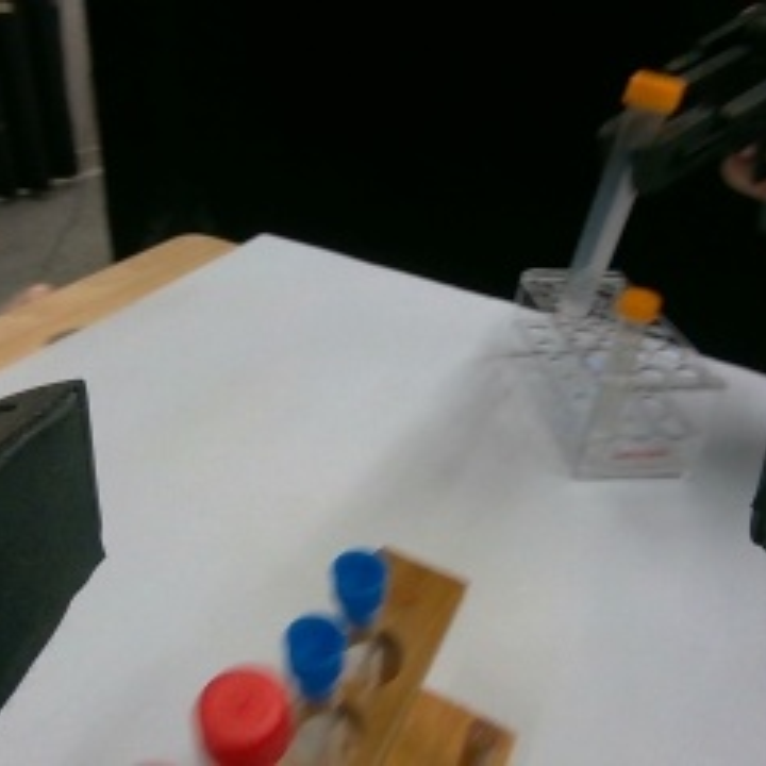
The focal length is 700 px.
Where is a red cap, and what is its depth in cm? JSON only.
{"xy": [244, 697], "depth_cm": 15.2}
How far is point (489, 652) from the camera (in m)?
0.326
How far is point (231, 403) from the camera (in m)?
0.478
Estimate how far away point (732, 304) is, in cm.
104.5
